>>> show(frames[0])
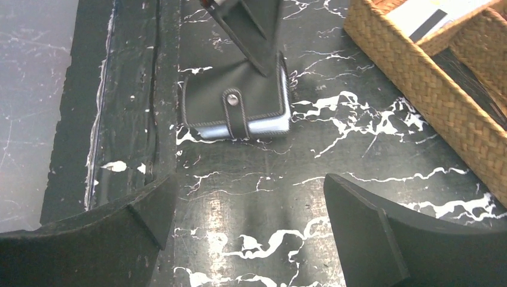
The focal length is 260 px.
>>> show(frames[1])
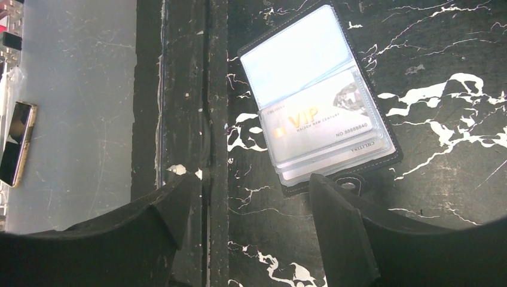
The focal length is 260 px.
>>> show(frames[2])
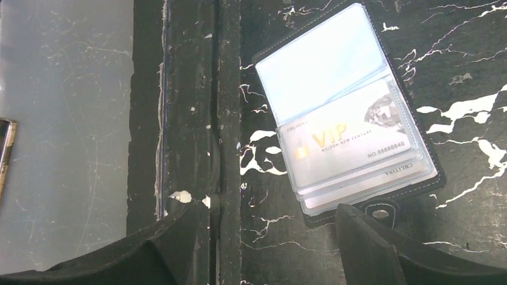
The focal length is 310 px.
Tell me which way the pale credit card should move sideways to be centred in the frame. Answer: Left.
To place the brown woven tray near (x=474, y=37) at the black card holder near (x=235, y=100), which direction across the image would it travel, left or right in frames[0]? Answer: Left.
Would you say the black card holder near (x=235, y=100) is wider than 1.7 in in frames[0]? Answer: Yes.
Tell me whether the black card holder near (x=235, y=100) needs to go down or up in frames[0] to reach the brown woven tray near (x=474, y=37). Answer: Up.
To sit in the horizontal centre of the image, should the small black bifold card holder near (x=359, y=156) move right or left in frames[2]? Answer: Left.
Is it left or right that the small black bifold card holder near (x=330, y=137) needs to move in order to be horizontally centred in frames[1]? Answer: Left.
